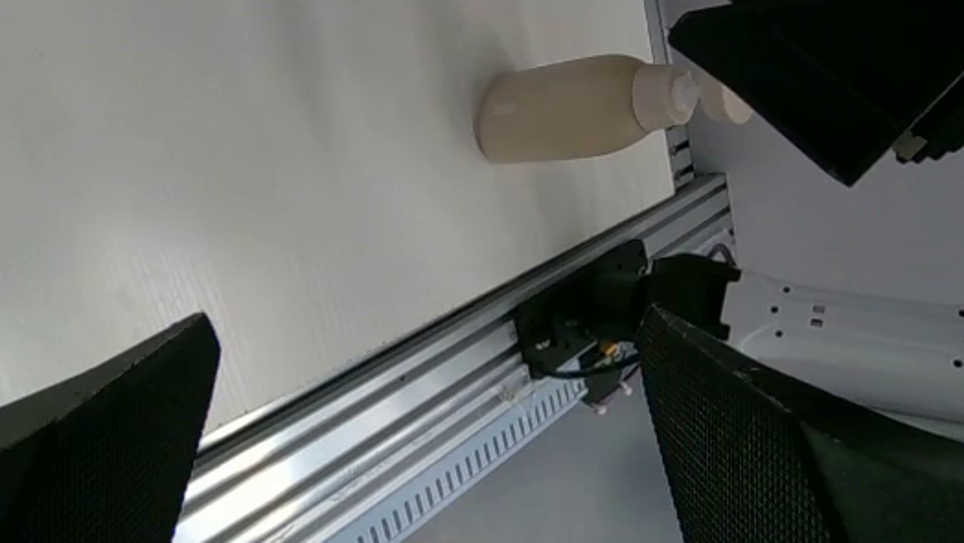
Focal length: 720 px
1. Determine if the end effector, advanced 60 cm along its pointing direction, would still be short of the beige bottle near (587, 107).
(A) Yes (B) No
(B) No
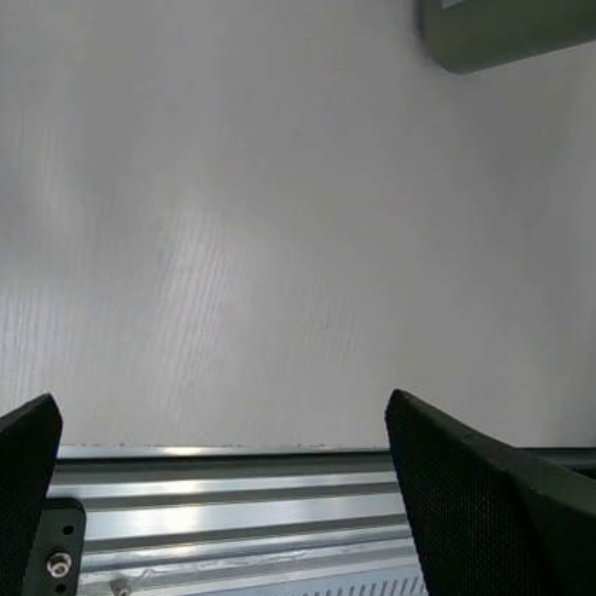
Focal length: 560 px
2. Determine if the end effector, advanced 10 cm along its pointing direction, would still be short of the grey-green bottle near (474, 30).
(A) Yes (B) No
(A) Yes
